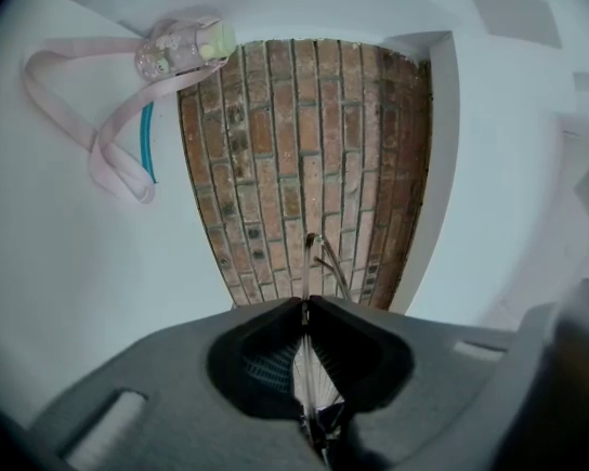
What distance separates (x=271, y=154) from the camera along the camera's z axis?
1.266 ft

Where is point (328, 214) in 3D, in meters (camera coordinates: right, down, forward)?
(0.103, -0.062, 0.482)

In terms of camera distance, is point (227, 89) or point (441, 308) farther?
point (441, 308)

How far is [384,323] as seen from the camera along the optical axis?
0.062 metres

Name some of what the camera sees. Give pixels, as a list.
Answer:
- small clear bottle [182,46]
- glasses [306,271]
- pink strap [101,144]

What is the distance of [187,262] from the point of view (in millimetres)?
391

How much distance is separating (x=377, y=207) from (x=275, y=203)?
320 mm

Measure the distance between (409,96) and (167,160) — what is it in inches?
26.37

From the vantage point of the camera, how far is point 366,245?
1.809 feet

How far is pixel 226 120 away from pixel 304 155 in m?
0.219

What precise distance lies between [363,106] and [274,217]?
39.6 cm

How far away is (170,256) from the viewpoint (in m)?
0.329

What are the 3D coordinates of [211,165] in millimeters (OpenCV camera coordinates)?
(-223, -183, 389)

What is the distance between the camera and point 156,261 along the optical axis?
286 mm

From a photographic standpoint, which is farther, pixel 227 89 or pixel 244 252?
pixel 244 252

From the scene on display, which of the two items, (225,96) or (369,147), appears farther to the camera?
(369,147)

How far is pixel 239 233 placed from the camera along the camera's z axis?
49.4cm

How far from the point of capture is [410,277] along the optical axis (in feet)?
1.740
